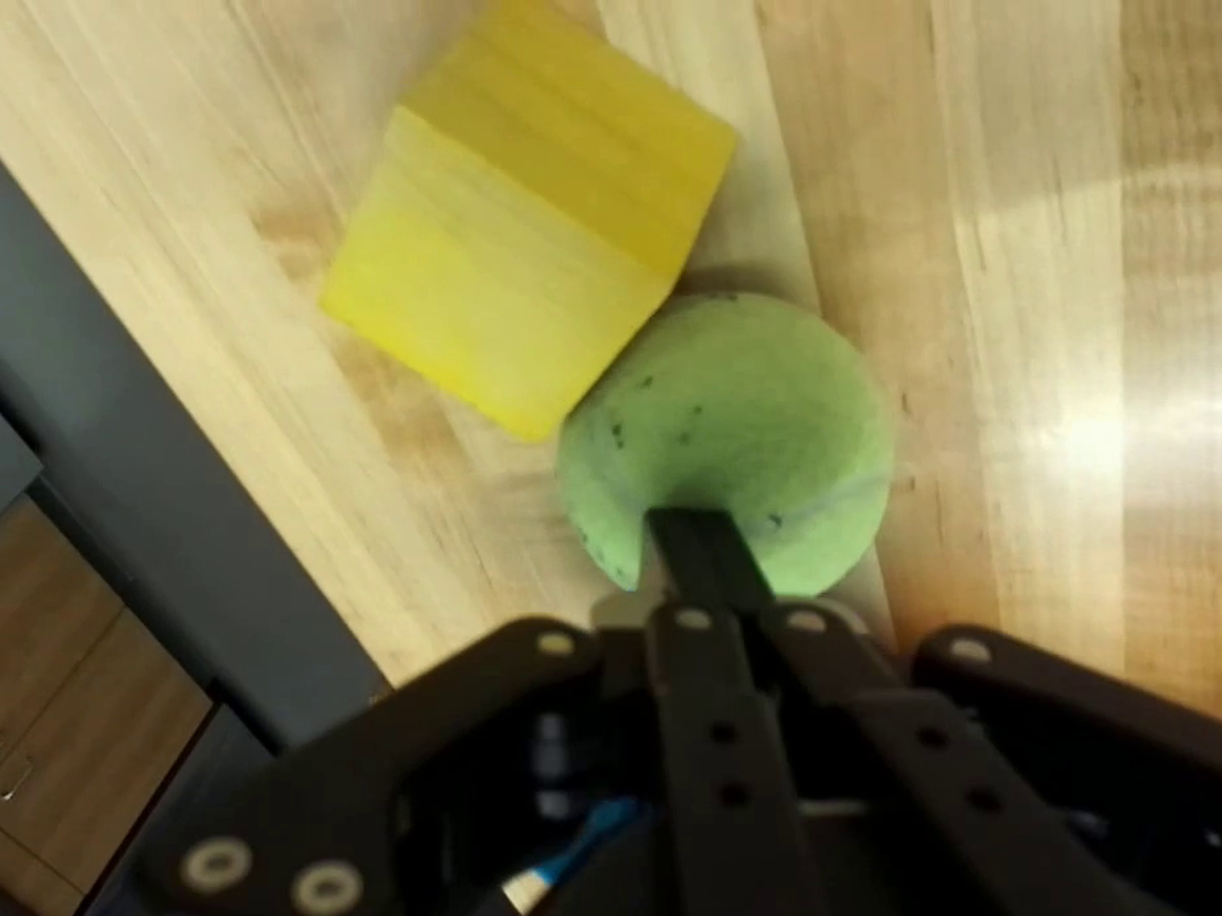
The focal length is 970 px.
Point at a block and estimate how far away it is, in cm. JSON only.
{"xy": [537, 230], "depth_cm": 15.0}
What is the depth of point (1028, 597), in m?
0.24
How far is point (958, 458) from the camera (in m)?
0.22
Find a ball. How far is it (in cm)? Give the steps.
Pixel: (752, 408)
Edge pixels: (560, 437), (894, 448)
Span in the image = sqrt((894 - 560)^2 + (448 - 437)^2) = 334 px
True span ≈ 6.0 cm
Depth = focal length * true span / span in the image = 970 * 6.0 / 334 = 17.4 cm
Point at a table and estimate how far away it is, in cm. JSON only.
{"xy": [1036, 302], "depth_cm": 18.6}
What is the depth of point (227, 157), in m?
0.23
